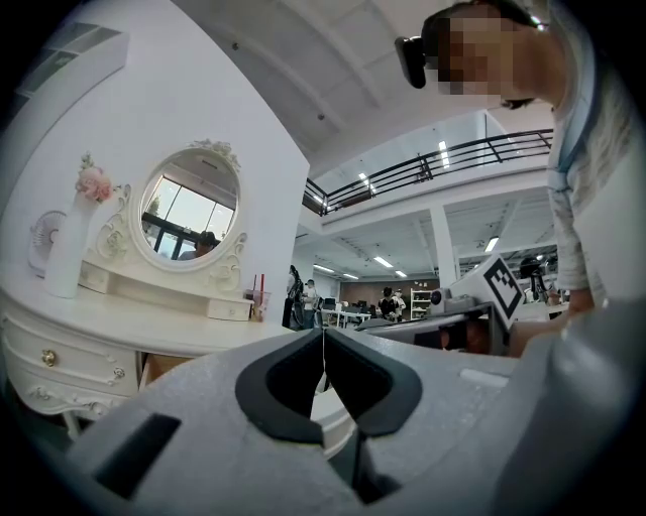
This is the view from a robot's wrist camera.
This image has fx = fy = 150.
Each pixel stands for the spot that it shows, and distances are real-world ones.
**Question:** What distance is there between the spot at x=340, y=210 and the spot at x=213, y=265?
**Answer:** About 3.08 m

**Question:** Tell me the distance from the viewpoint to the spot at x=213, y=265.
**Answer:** About 0.60 m

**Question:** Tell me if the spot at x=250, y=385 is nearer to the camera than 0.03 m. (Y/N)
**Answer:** N

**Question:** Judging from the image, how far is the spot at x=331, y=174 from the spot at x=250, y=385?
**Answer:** About 4.79 m

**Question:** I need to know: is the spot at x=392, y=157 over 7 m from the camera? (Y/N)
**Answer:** N

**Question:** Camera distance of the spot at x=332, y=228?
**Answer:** About 3.43 m

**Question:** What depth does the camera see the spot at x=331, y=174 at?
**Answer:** About 4.18 m

